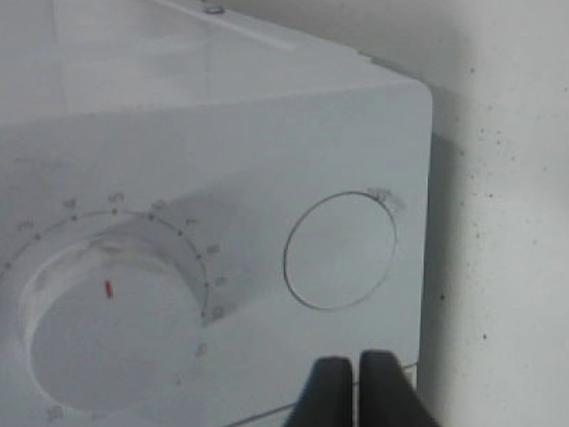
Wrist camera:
Behind point (70,395), at a greater camera distance, sits point (200,371), by 2.7 centimeters.
Between point (481,329) and point (31,270), the lens is nearest to point (31,270).
The vector from point (308,331) to point (92,81) has a length of 8.5 centimeters.
From the lens, point (92,81) is about 17.8 centimeters away.
In camera coordinates, point (221,291) has a depth of 17.6 centimeters.
From the lens, point (308,331) is about 19.1 centimeters away.
